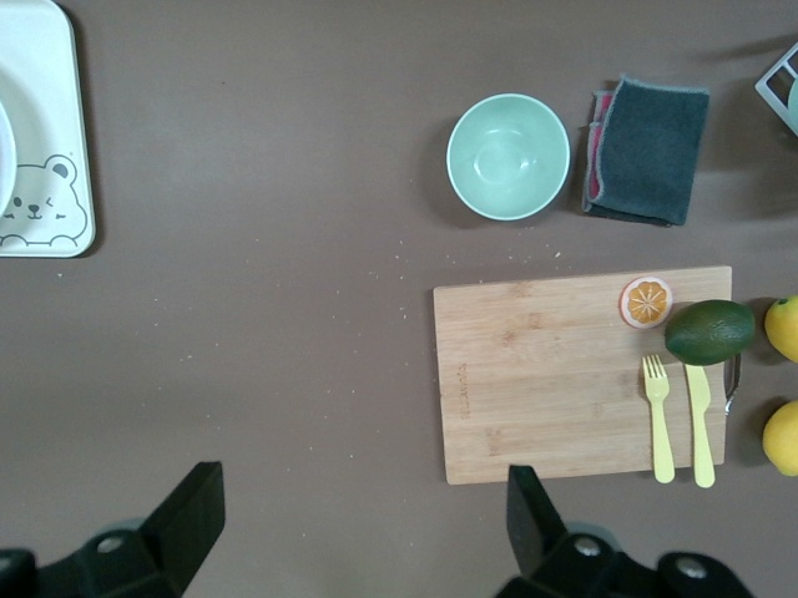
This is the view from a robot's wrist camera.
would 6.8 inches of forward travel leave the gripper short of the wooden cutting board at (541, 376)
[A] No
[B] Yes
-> B
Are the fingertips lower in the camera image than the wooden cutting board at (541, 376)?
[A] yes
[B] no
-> A
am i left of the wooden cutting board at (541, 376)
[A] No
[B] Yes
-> B
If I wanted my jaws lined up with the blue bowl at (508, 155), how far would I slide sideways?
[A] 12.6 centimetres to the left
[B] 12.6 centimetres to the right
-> B
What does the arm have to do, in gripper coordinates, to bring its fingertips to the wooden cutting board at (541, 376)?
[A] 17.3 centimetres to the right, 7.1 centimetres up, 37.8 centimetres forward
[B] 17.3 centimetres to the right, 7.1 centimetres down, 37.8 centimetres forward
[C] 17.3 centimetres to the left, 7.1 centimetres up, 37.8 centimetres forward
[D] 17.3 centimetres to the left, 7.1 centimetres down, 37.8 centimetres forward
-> B
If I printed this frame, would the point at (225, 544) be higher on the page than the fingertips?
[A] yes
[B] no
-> B
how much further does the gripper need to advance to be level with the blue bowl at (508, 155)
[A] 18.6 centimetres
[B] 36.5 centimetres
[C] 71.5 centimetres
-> B
